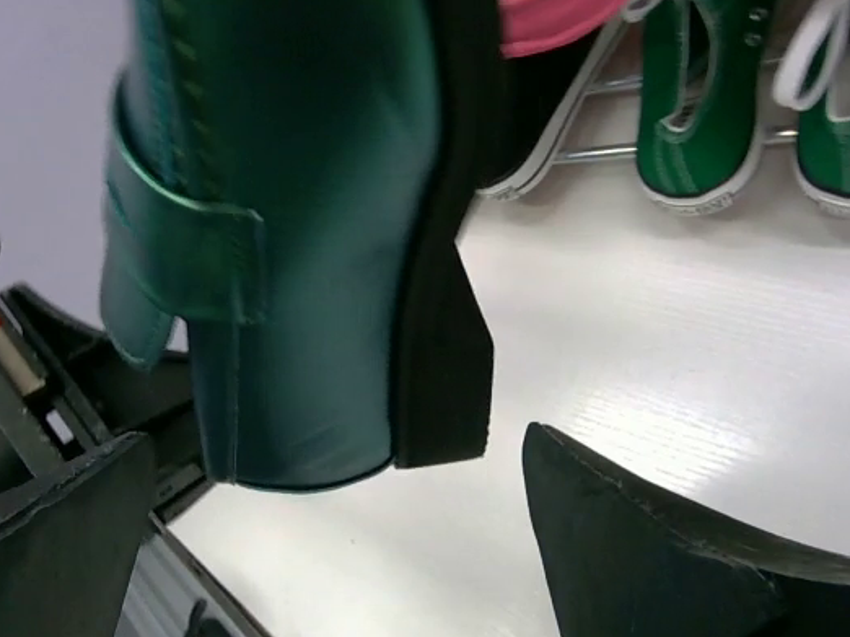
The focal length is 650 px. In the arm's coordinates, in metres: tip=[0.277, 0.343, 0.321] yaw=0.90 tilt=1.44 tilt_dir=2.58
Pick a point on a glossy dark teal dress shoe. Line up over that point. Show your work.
Glossy dark teal dress shoe: pixel (303, 116)
Where the gripper would land: (710, 604)
Gap right in the picture ≈ 0.036 m, after correcting for the viewing angle (in raw pixels, the point is left of the landing spot)
Gap up in the picture ≈ 0.038 m
Picture right, in the arm's axes = (cos(yaw), sin(yaw)) = (cos(0.90), sin(0.90)) = (0.622, 0.783)
Picture up, in the arm's axes = (-sin(yaw), cos(yaw)) = (-0.783, 0.622)
Move = gap right · picture right + gap up · picture up = 0.036 · (0.622, 0.783) + 0.038 · (-0.783, 0.622) = (-0.007, 0.052) m
New position = tip + move = (0.277, 0.343) + (-0.007, 0.052) = (0.270, 0.395) m
Length of the move = √((-0.007)² + 0.052²) = 0.052 m
Lined up to begin with (within 0.02 m)? 0.052 ≥ 0.02, so no
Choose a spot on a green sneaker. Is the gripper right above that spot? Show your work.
Green sneaker: pixel (702, 137)
Where the gripper would land: (710, 604)
Gap right in the picture ≈ 0.081 m
Gap up in the picture ≈ 0.211 m
Picture right, in the arm's axes = (cos(yaw), sin(yaw)) = (cos(0.90), sin(0.90)) = (0.622, 0.783)
Picture up, in the arm's axes = (-sin(yaw), cos(yaw)) = (-0.783, 0.622)
Move = gap right · picture right + gap up · picture up = 0.081 · (0.622, 0.783) + 0.211 · (-0.783, 0.622) = (-0.115, 0.195) m
New position = tip + move = (0.277, 0.343) + (-0.115, 0.195) = (0.162, 0.538) m
Length of the move = √((-0.115)² + 0.195²) = 0.226 m
Lined up (within 0.02 m)? 0.226 ≥ 0.02, so no
